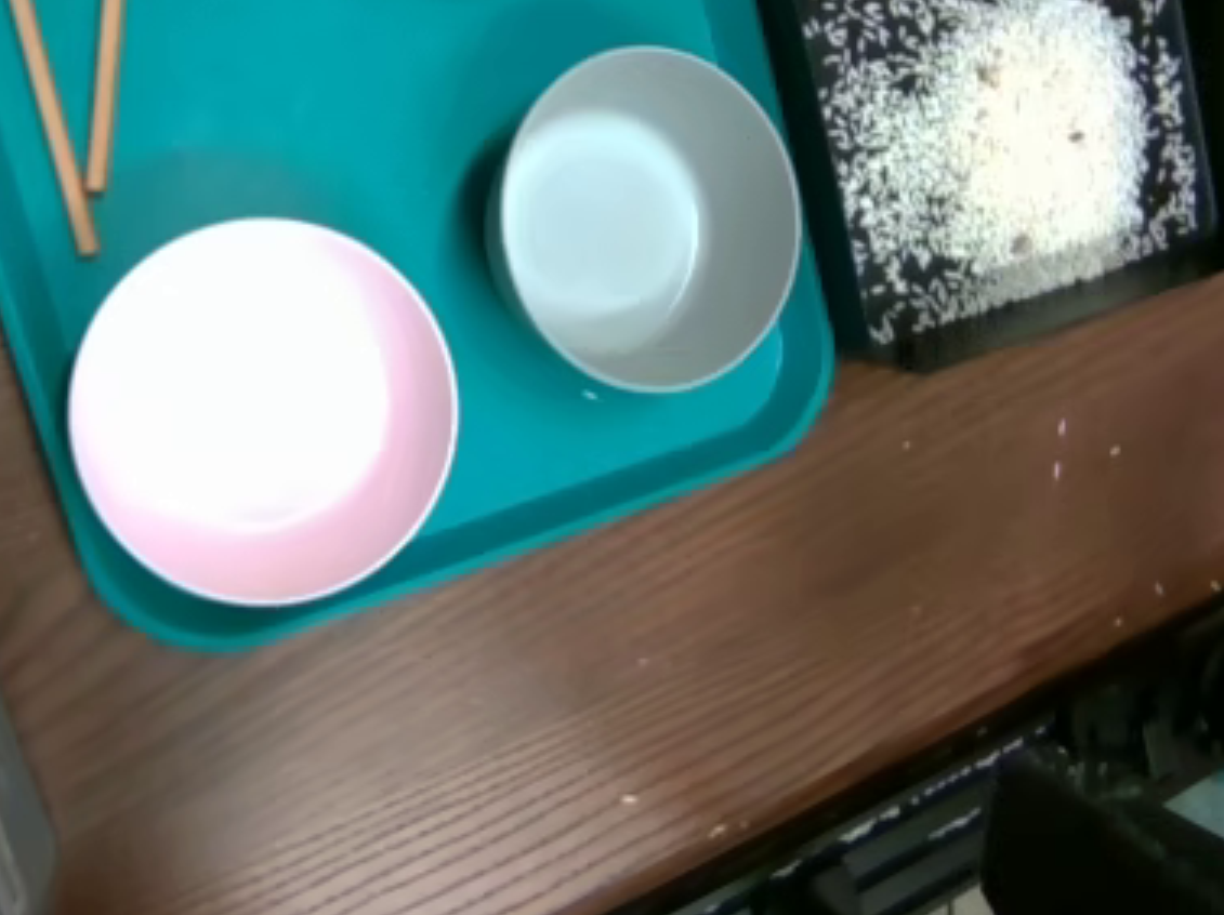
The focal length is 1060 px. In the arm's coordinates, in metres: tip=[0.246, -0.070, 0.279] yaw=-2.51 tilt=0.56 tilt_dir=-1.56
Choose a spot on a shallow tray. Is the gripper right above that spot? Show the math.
Shallow tray: pixel (342, 56)
Spot straight below the gripper: (212, 511)
Gap right in the picture ≈ 0.046 m
Gap up in the picture ≈ 0.158 m
Picture right, in the arm's axes = (cos(yaw), sin(yaw)) = (cos(-2.51), sin(-2.51)) = (-0.807, -0.590)
Picture up, in the arm's axes = (-sin(yaw), cos(yaw)) = (0.590, -0.807)
Move = gap right × picture right + gap up × picture up = 0.046 × (-0.807, -0.590) + 0.158 × (0.590, -0.807) = (0.056, -0.155) m
Goal = tip + move = (0.246, -0.070) + (0.056, -0.155) = (0.302, -0.225) m
Length of the move = √(0.056² + (-0.155)²) = 0.165 m
Lined up (within 0.02 m)? 0.165 ≥ 0.02, so no
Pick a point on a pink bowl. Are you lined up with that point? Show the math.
Pink bowl: pixel (264, 374)
Spot straight below the gripper: (212, 511)
Gap right in the picture ≈ 0.017 m
Gap up in the picture ≈ 0.043 m
Picture right, in the arm's axes = (cos(yaw), sin(yaw)) = (cos(-2.51), sin(-2.51)) = (-0.807, -0.590)
Picture up, in the arm's axes = (-sin(yaw), cos(yaw)) = (0.590, -0.807)
Move = gap right × picture right + gap up × picture up = 0.017 × (-0.807, -0.590) + 0.043 × (0.590, -0.807) = (0.012, -0.045) m
Goal = tip + move = (0.246, -0.070) + (0.012, -0.045) = (0.258, -0.115) m
Length of the move = √(0.012² + (-0.045)²) = 0.047 m
Lined up (within 0.02 m)? 0.047 ≥ 0.02, so no
